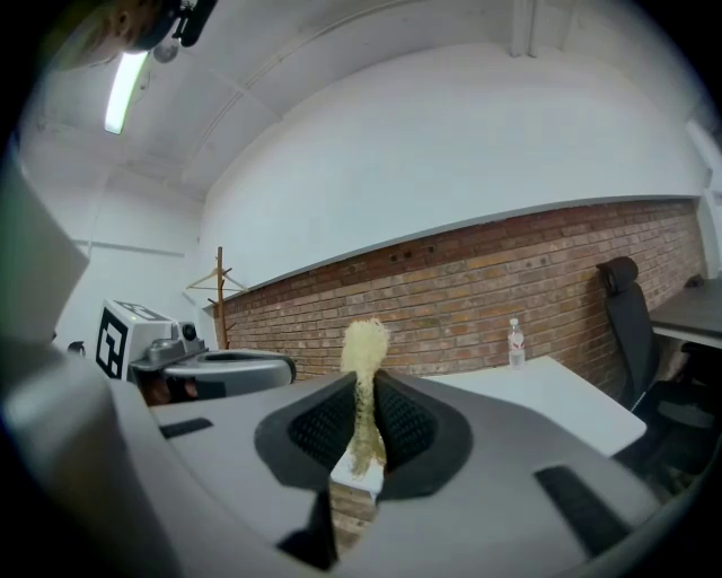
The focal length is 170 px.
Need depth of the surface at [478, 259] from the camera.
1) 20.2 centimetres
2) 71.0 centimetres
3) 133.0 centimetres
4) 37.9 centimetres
2) 71.0 centimetres
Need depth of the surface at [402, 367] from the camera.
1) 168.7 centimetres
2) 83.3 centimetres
2) 83.3 centimetres
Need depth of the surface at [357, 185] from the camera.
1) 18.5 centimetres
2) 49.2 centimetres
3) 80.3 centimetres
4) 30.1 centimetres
3) 80.3 centimetres
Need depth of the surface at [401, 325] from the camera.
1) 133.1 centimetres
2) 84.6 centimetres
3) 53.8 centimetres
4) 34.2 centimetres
2) 84.6 centimetres
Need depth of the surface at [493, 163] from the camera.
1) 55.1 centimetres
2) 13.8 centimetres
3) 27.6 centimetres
1) 55.1 centimetres
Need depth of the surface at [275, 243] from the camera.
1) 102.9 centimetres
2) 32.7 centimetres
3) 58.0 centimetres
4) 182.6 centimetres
1) 102.9 centimetres
